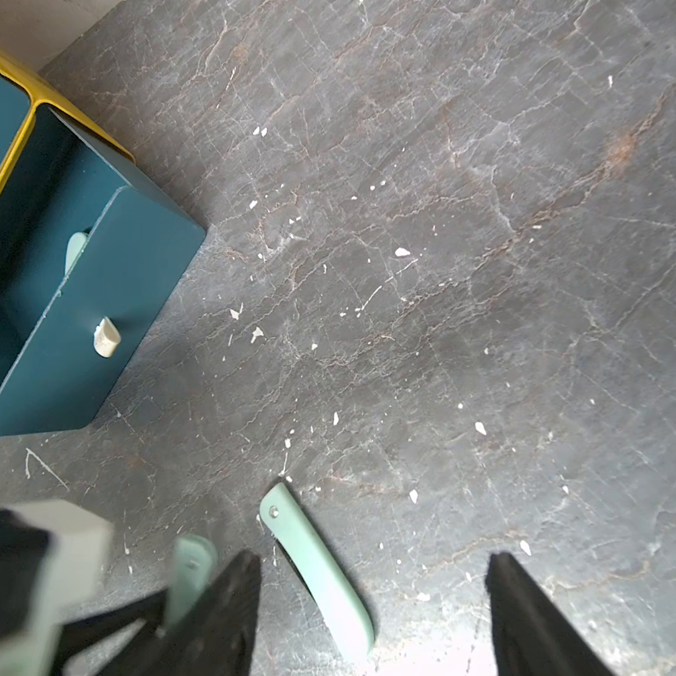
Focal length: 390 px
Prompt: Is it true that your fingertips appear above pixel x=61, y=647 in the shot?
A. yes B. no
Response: A

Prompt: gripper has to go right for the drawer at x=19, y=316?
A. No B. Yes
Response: A

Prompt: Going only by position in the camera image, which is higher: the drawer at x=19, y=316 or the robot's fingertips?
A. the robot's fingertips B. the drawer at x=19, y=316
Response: B

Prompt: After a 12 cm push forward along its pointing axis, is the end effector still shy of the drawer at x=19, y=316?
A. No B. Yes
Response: B

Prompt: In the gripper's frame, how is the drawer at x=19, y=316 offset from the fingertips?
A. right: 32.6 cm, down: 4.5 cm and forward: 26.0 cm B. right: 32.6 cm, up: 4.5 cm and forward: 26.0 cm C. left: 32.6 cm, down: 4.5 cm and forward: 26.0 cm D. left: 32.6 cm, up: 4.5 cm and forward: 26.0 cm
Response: C

